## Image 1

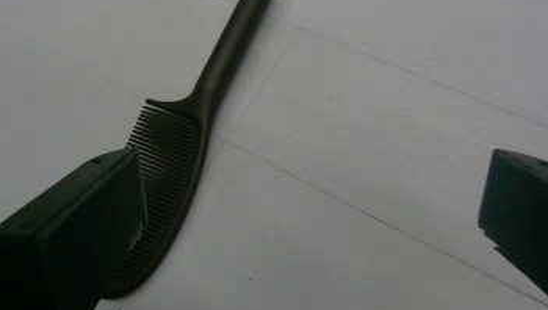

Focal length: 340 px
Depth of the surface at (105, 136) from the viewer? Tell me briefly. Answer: Roughly 20.8 cm.
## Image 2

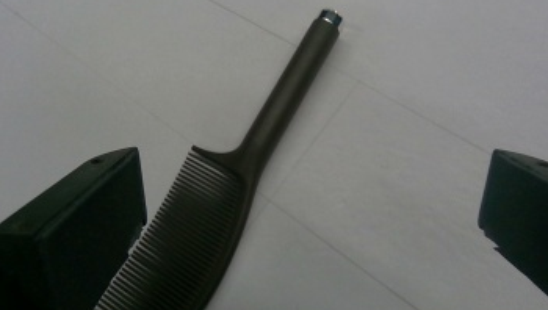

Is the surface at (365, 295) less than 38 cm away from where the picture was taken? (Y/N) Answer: Y.
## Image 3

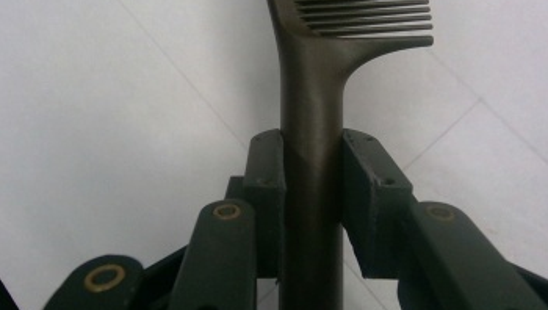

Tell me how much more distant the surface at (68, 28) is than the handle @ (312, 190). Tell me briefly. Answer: Roughly 7.1 cm farther from the camera.
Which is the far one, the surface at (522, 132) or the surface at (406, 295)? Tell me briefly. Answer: It would be the surface at (522, 132).
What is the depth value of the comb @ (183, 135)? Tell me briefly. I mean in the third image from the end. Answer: Its depth is about 19.7 cm.
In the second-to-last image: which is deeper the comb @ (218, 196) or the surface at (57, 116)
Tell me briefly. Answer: Farther: the surface at (57, 116)
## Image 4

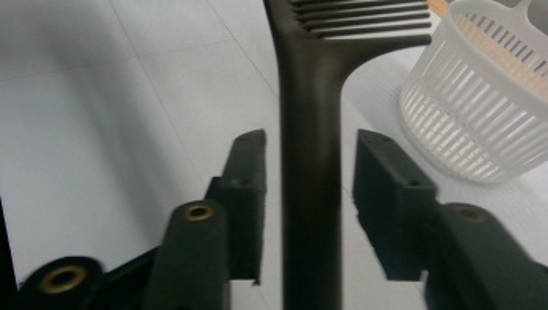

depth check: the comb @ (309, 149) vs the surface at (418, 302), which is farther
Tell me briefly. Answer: the surface at (418, 302)
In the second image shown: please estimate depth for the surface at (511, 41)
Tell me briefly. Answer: Roughly 20.7 cm from the viewpoint.
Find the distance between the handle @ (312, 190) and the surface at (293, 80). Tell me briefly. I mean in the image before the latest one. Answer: Just about 2.8 cm.
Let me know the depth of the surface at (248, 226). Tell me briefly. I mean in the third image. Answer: I'd say 6.6 cm.
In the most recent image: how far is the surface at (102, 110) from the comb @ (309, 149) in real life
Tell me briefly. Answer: Roughly 21.0 cm in a straight line.
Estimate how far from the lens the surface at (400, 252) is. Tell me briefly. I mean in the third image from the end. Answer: 17.7 cm or so.
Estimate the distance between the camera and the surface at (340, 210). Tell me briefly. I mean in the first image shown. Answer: Somewhere near 18.3 cm.
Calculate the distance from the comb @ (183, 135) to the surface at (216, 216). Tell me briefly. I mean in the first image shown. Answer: I'd say 5.1 cm.
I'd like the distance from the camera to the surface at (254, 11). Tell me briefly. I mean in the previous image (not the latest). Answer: Around 15.8 cm.
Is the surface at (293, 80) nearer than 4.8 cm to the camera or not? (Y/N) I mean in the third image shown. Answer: N.
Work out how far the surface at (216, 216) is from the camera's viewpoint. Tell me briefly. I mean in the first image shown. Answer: Somewhere near 18.7 cm.
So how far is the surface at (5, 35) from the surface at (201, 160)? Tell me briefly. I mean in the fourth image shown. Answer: It comes to 18.9 cm.
